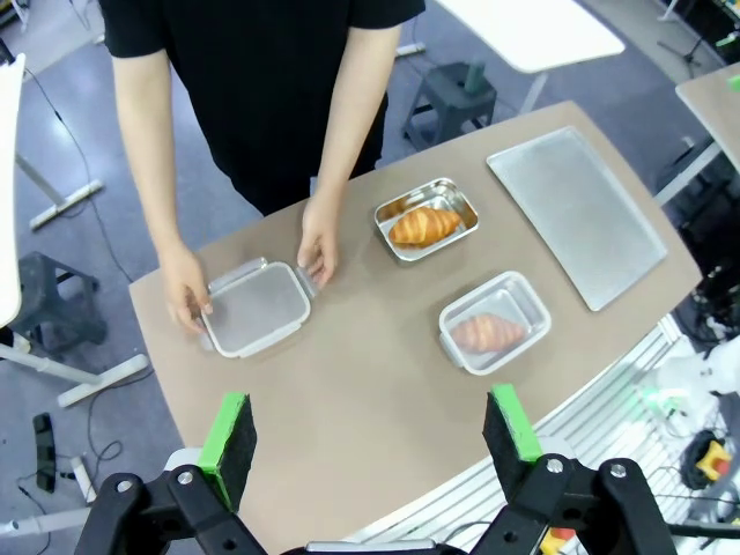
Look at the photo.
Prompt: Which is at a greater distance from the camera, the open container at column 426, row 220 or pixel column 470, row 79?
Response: pixel column 470, row 79

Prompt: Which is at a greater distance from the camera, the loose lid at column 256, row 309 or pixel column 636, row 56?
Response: pixel column 636, row 56

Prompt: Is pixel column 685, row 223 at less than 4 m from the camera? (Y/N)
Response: Y

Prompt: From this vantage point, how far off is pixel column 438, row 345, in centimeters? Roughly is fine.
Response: 74 cm

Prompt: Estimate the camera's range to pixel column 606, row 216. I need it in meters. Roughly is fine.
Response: 0.86 m

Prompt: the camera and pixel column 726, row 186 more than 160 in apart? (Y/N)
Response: N

